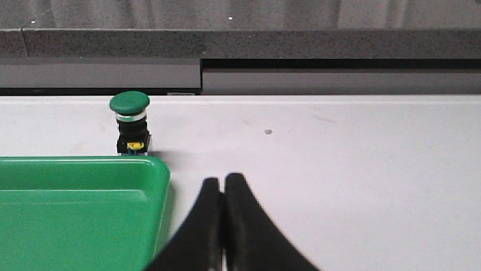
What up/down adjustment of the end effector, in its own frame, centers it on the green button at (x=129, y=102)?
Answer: Down by 6.9 centimetres.
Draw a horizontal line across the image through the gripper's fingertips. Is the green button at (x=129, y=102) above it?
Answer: Yes.
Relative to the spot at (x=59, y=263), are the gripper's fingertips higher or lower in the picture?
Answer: Higher.
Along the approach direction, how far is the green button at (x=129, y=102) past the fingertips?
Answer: 25.8 centimetres.
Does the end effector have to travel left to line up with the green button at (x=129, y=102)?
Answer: yes
